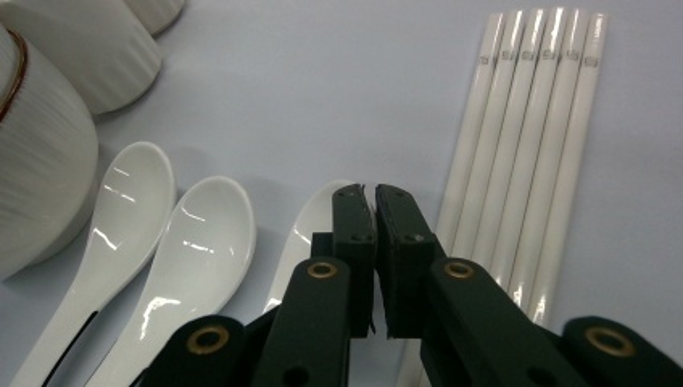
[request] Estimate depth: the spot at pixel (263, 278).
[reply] 5.3 inches or so.
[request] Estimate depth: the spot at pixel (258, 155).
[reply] 6.5 inches or so.
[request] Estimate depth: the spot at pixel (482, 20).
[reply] 6.7 inches or so.
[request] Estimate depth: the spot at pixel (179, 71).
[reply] 8.3 inches or so.
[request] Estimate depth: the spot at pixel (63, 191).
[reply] 5.3 inches or so.
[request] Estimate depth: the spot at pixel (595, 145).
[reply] 5.0 inches or so.
